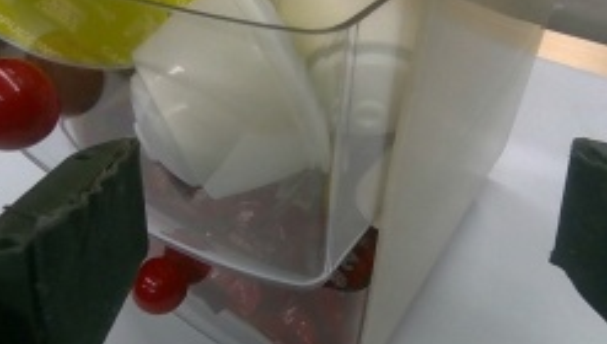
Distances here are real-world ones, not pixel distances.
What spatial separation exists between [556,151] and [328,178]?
0.244 meters

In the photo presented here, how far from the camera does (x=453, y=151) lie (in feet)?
0.500

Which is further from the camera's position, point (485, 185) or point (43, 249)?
point (485, 185)

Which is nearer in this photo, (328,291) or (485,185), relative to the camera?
(328,291)

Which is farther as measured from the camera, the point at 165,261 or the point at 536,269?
the point at 536,269

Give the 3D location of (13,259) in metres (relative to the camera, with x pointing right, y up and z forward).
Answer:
(-0.033, -0.010, 0.062)

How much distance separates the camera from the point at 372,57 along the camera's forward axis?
9.3 centimetres

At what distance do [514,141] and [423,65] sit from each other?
0.777 ft

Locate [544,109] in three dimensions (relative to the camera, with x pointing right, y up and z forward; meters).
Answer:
(0.152, 0.040, 0.334)

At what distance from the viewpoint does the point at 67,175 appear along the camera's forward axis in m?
0.079

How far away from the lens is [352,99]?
97 millimetres

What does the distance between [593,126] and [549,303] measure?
143 millimetres

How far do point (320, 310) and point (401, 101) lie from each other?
77 millimetres

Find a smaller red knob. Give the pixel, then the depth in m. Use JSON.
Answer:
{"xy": [158, 281], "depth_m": 0.163}

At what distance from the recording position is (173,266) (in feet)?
0.545

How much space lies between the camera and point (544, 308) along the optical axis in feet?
0.753

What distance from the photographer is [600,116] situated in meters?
0.331

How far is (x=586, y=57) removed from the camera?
0.419 m
